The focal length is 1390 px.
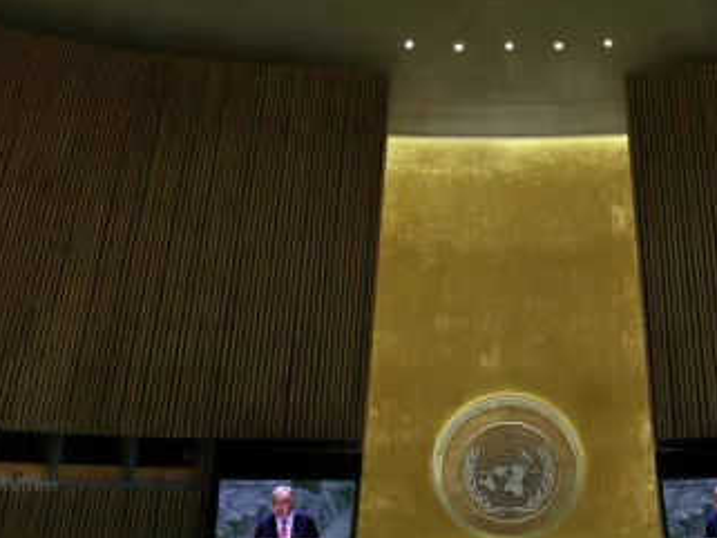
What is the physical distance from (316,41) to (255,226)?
3153mm

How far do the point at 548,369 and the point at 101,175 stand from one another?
366 inches

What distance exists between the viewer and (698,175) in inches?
855

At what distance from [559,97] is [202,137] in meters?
6.53

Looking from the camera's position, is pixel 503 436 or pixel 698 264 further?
pixel 503 436

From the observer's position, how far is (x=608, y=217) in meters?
26.0

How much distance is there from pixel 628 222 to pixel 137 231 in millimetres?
9587

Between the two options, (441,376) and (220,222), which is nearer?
(220,222)

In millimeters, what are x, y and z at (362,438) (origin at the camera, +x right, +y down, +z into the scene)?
(100, 2780, 22755)

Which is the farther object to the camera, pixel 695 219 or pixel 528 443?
pixel 528 443

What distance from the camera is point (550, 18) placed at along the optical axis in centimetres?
2162

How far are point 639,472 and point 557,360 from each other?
258cm

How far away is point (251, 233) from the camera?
22.2m

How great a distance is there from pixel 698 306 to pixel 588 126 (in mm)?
5078

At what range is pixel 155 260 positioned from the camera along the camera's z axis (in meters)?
21.6

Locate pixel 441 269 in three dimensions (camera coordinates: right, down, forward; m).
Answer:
(1.59, 0.00, 26.20)

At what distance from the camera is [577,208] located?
2612 cm

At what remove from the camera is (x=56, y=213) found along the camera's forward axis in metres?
20.7

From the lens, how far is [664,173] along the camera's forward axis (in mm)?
21951

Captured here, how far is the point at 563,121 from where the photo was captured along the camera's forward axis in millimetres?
25261

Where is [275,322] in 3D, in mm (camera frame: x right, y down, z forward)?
(-1275, 854, 22210)
